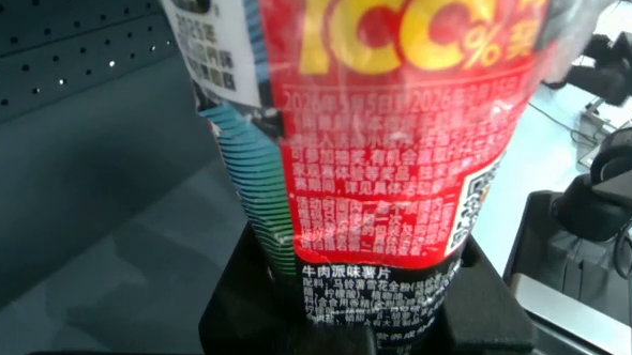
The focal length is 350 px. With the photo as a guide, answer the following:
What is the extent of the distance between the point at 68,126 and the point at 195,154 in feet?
0.34

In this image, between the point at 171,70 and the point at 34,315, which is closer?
the point at 34,315

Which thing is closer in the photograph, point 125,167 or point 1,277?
point 1,277

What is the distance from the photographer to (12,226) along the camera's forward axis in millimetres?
233

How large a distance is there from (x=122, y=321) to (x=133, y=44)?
25.8 centimetres

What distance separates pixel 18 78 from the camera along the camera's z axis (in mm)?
273

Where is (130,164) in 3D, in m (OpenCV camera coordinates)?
(-0.153, -0.011, 0.292)

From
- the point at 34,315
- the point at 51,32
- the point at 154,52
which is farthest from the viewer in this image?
the point at 154,52

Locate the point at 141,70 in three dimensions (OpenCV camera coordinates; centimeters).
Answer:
(-18.0, -11.2, 36.7)

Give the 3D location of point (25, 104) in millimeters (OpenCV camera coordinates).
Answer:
(-236, -60, 287)

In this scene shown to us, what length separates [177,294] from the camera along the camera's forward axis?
0.772 ft

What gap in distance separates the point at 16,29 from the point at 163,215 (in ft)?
0.56

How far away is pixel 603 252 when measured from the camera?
44.8cm

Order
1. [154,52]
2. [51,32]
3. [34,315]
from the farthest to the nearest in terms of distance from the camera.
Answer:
[154,52], [51,32], [34,315]

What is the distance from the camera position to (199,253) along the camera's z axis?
25.9 cm

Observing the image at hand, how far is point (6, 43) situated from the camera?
0.837 ft

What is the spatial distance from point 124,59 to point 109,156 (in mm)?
112

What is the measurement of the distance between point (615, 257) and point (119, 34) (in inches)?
24.09

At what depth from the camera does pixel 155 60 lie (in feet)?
1.24

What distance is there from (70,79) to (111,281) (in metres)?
0.19

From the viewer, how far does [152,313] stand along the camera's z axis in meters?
0.22

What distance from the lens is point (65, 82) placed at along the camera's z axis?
30.6cm
